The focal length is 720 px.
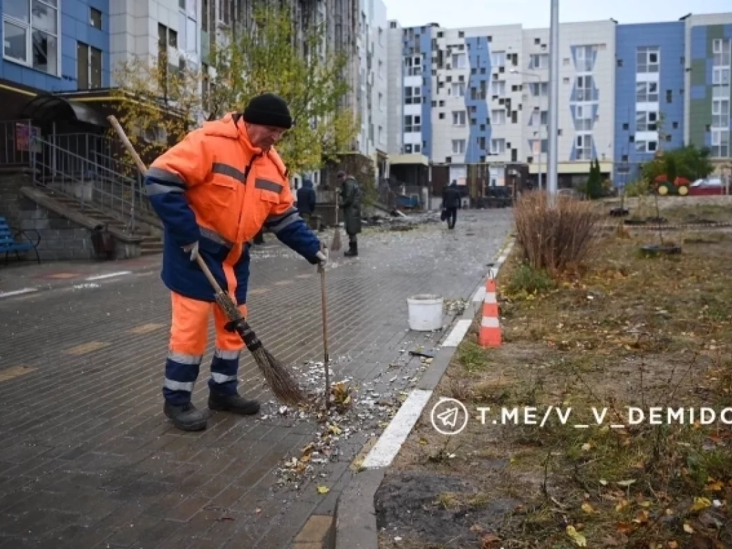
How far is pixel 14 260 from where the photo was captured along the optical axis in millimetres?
16802

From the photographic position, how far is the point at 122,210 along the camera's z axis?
1943 cm

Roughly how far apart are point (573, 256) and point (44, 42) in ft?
60.2

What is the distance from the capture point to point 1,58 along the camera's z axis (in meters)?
20.1

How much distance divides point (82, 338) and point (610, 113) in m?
68.3

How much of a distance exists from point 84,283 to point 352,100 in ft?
134

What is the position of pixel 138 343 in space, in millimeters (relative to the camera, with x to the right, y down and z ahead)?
(-2410, 728, 7689)

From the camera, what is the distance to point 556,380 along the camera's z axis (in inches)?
218

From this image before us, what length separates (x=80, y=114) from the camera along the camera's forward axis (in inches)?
802

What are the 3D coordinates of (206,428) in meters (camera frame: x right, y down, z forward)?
(-1.06, 1.03, 4.85)

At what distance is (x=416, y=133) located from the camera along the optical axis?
73.5 metres

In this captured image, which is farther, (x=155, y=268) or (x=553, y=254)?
(x=155, y=268)

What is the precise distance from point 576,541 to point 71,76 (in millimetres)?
24159

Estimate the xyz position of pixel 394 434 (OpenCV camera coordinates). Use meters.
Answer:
(0.18, 1.01, 4.53)

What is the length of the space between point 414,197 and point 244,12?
23.7 m

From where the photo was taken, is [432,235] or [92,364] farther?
[432,235]

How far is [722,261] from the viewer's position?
13.3 metres

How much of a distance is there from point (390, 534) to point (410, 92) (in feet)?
242

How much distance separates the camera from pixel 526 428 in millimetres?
4470

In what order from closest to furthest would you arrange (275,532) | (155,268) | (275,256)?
(275,532) < (155,268) < (275,256)

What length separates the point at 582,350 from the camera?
6649 mm

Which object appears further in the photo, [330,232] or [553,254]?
[330,232]

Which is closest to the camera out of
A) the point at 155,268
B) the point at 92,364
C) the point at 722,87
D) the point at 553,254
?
the point at 92,364
